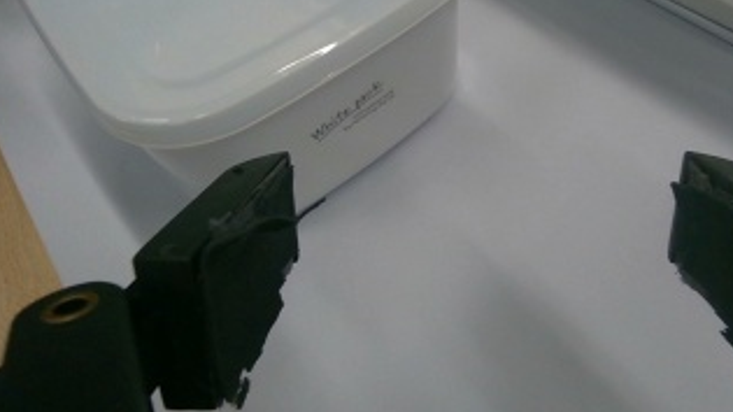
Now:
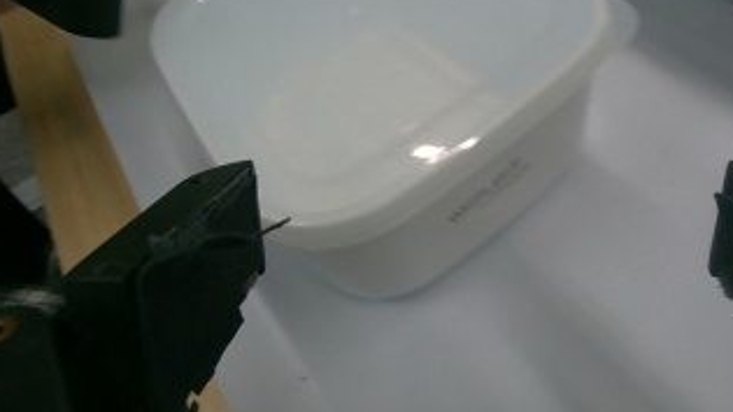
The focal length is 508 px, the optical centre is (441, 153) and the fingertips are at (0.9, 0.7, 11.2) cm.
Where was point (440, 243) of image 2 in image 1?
[307, 167]
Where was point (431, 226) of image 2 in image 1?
[292, 140]
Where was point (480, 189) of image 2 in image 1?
[343, 110]
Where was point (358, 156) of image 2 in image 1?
[215, 67]
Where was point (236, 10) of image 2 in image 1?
out of view
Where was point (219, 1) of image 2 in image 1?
out of view
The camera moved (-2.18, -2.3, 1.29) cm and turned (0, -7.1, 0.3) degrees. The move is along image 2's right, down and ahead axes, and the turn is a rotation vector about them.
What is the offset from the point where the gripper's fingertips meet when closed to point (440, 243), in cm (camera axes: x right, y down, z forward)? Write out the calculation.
In image 1: (307, 167)
Lens distortion: small
With the camera's turn undone = (307, 167) rotated by (0, 7.1, -0.3) degrees = (373, 167)
Shift in y = 167 - 243 = -76 px
Pixels from centre = 167 - 153 = 14 px
Depth = (focal length · move down - pixels from centre · move ahead) / shift = (508 · (-2.3) - 14 · 1.29) / (-76) = (-1168.4 - 18.06) / (-76) = -1186.46 / (-76) = 15.6 cm
Right of the camera = (x - centre x) · depth / focal length = (440 - 441) · 15.6 / 508 = 0.0 cm
Down from the camera = (y - centre y) · depth / focal length = (243 - 153) · 15.6 / 508 = 2.8 cm
Offset = (right, down, depth) - fingertips = (0.0, 2.8, 15.6) - (0.9, 0.7, 11.2) = (-0.9, 2.1, 4.4) cm
Between the fingers? no
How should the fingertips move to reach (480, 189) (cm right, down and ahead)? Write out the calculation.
In image 1: (343, 110)
Lens distortion: small
With the camera's turn undone = (343, 110) rotated by (0, 7.1, -0.3) degrees = (407, 111)
Shift in y = 111 - 189 = -78 px
Pixels from centre = 111 - 153 = -42 px
Depth = (focal length · move down - pixels from centre · move ahead) / shift = (508 · (-2.3) - (-42) · 1.29) / (-78) = (-1168.4 - (-54.18)) / (-78) = -1114.22 / (-78) = 14.3 cm
Right of the camera = (x - centre x) · depth / focal length = (480 - 441) · 14.3 / 508 = 1.1 cm
Down from the camera = (y - centre y) · depth / focal length = (189 - 153) · 14.3 / 508 = 1.0 cm
Offset = (right, down, depth) - fingertips = (1.1, 1.0, 14.3) - (0.9, 0.7, 11.2) = (0.2, 0.3, 3.1) cm
Between the fingers? no
